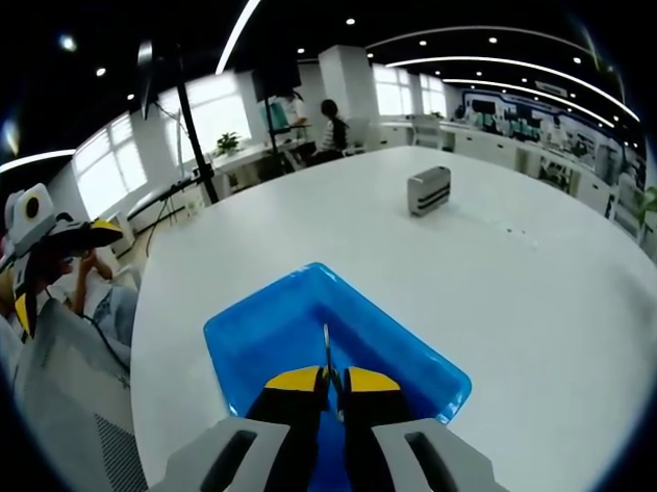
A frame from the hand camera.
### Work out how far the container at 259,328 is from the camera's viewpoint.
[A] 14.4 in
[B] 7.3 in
[B] 7.3 in

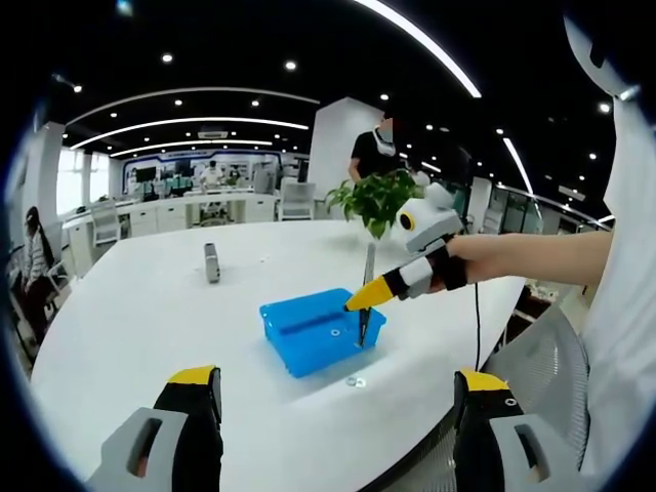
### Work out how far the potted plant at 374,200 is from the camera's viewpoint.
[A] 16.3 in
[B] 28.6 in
[B] 28.6 in

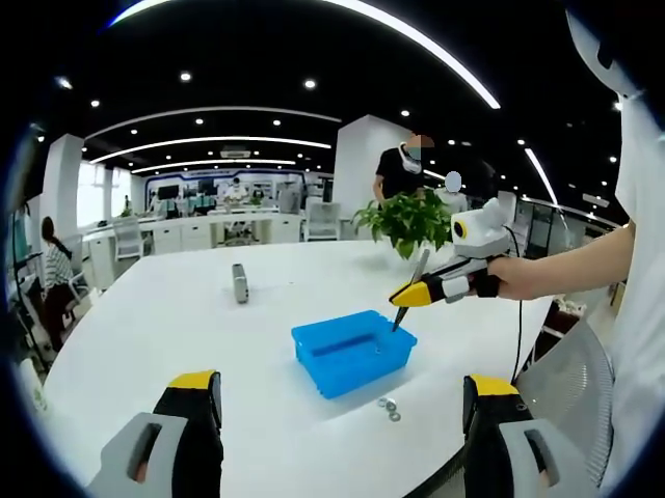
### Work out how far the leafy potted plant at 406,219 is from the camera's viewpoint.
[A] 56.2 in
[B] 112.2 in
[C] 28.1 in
[C] 28.1 in

